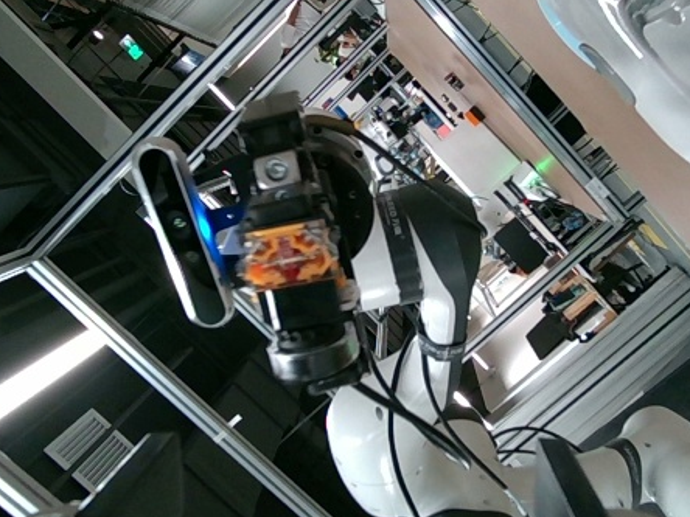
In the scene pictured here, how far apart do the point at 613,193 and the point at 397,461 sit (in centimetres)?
171.5

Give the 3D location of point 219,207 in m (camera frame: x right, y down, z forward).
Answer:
(-0.074, -0.031, 0.367)

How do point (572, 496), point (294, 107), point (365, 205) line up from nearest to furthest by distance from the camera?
point (572, 496)
point (294, 107)
point (365, 205)

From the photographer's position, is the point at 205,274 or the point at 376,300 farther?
the point at 376,300

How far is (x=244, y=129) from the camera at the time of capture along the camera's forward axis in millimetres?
243

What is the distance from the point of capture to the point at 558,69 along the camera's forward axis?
3.687 feet

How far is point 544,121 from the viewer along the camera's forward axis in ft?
6.528

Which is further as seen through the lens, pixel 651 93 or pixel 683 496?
pixel 683 496

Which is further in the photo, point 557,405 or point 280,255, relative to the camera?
point 557,405

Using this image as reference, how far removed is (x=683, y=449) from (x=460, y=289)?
1.673ft

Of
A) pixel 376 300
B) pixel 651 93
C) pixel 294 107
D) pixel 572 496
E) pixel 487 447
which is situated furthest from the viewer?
pixel 487 447

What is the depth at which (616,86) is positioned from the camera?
45.7cm

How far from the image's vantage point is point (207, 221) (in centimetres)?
36.1

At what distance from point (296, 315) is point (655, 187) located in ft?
3.852

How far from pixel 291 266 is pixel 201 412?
4.695 feet

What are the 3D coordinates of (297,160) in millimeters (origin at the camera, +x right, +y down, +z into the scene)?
(-18, -39, 237)

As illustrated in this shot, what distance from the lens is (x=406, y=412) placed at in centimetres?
57.4

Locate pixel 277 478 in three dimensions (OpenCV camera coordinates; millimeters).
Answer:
(-168, 560, 1576)

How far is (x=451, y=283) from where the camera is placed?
0.486 metres

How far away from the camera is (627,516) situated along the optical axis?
12.8 cm

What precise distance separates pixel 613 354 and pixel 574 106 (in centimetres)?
60.4

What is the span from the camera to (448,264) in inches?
18.64

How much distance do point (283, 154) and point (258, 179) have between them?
1.5 cm
